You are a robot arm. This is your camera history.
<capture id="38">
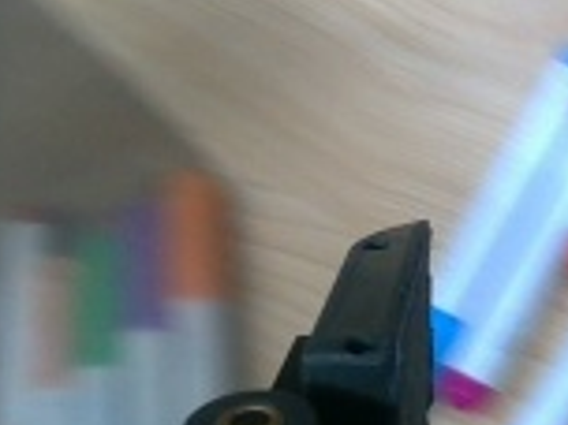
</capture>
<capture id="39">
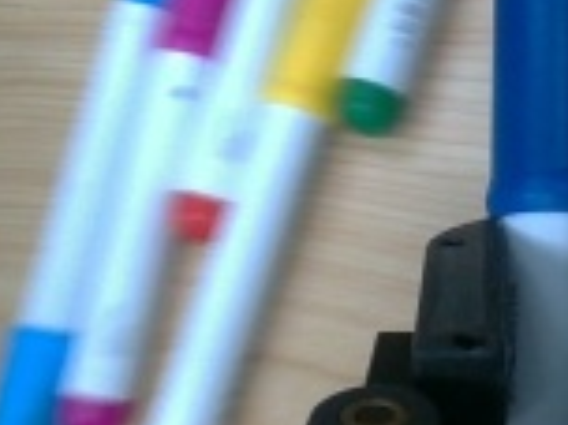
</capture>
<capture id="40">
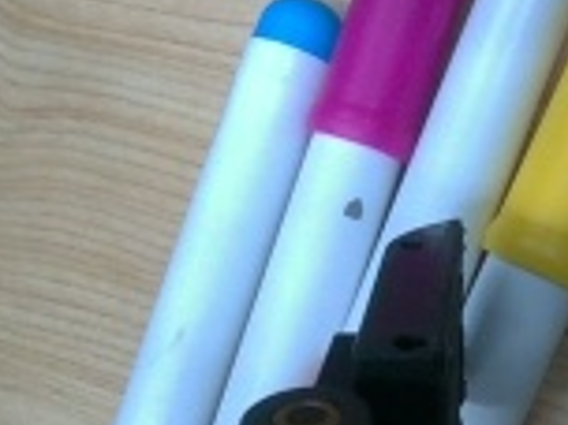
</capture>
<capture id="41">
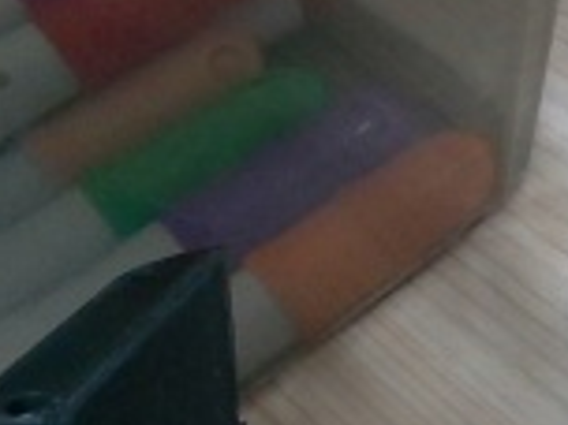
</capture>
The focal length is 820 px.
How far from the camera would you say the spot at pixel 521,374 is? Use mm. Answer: 131 mm
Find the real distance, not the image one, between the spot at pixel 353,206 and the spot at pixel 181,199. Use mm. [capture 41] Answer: 31 mm
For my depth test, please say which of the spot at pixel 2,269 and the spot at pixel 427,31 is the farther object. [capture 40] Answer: The spot at pixel 2,269
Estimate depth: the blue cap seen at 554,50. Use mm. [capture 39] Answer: 96 mm
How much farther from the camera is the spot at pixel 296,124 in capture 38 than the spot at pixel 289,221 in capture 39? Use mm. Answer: 104 mm
